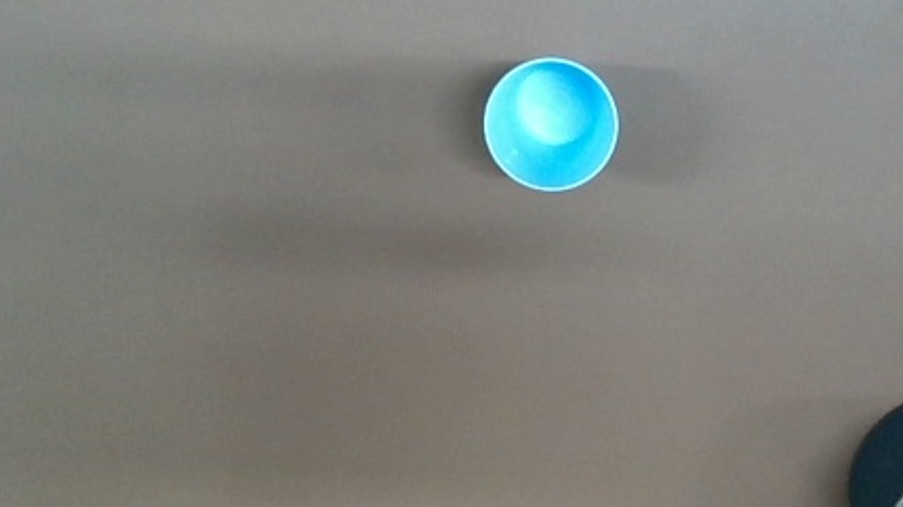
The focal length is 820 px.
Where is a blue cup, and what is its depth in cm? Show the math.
Location: (552, 123)
Endpoints: (485, 125), (617, 125)
Size in the image = 617 - 485 = 132 px
Real size ≈ 8.1 cm
Depth = focal length * real size / size in the image = 820 * 8.1 / 132 = 50.3 cm
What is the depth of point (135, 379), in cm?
62.4
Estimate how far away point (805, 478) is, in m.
0.629
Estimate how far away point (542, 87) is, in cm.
51.3
